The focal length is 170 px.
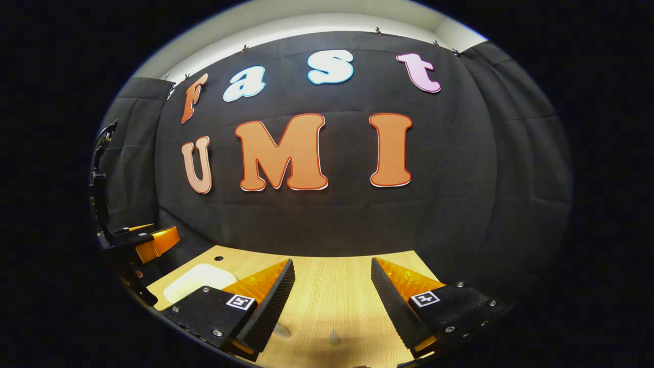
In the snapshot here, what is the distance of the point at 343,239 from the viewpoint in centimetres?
66.1

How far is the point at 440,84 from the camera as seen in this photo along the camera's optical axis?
44.5 cm

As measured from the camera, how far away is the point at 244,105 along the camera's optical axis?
518 millimetres

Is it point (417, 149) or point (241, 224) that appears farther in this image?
point (241, 224)

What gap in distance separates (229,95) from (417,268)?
1159mm

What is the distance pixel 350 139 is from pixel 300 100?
248 millimetres

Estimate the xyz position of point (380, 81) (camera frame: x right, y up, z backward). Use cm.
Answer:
(20.2, 47.0, -47.4)

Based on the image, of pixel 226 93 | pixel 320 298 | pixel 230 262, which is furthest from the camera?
pixel 230 262

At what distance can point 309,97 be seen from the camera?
1.660 feet

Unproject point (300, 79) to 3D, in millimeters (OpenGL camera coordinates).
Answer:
(-106, 472, -487)

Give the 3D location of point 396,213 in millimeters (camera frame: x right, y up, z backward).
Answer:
(273, -109, -612)

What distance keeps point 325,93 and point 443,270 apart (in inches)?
43.27

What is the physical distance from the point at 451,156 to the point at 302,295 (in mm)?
831

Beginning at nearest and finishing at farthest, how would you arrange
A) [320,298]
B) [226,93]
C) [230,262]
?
1. [320,298]
2. [226,93]
3. [230,262]

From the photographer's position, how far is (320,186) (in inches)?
23.41

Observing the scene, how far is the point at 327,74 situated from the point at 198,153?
68.9 centimetres

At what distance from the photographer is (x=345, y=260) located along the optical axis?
66.1cm

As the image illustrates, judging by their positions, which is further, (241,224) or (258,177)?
(241,224)

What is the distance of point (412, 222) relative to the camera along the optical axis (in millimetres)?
620

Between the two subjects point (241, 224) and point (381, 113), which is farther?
point (241, 224)

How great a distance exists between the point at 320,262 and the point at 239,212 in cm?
43.9

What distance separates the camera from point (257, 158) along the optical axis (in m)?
0.574

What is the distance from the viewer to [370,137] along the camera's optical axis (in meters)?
0.539
